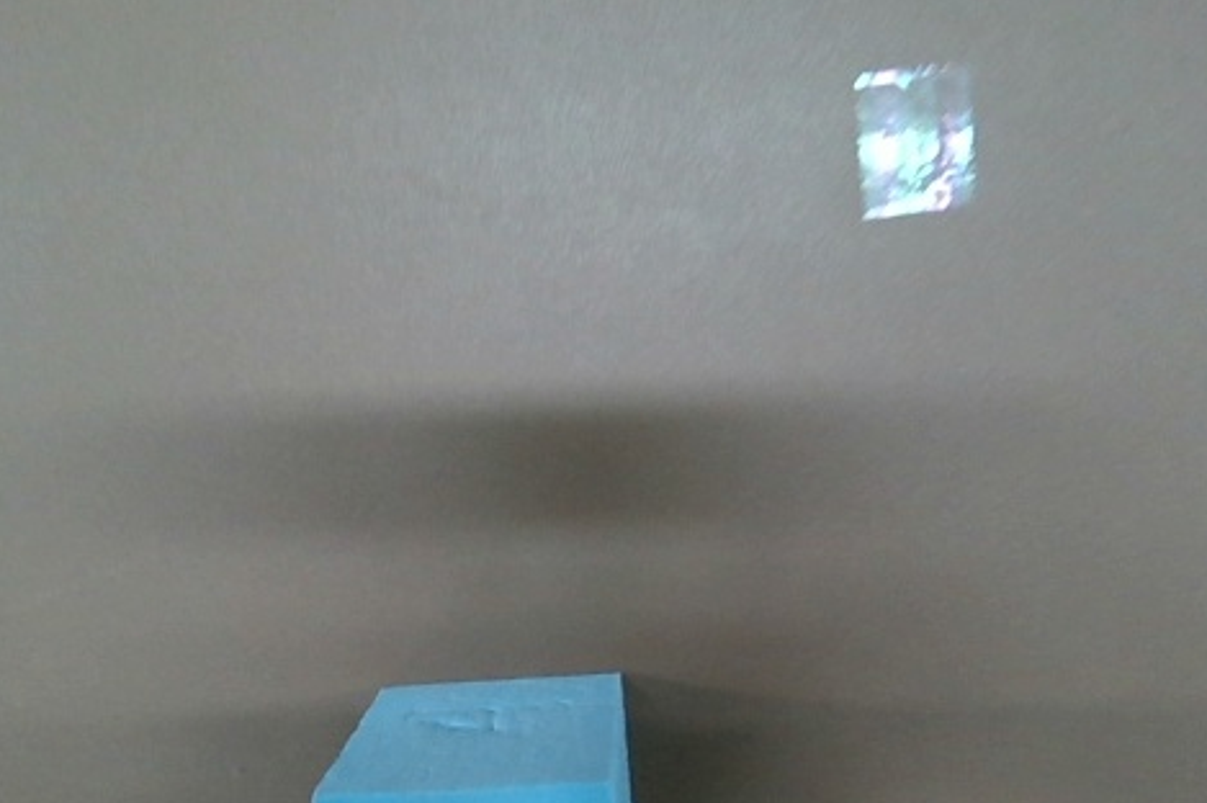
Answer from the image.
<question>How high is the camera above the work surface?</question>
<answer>The camera is at 9.3 in.</answer>
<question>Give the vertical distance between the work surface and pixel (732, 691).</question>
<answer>Its height is 0.0 in.</answer>
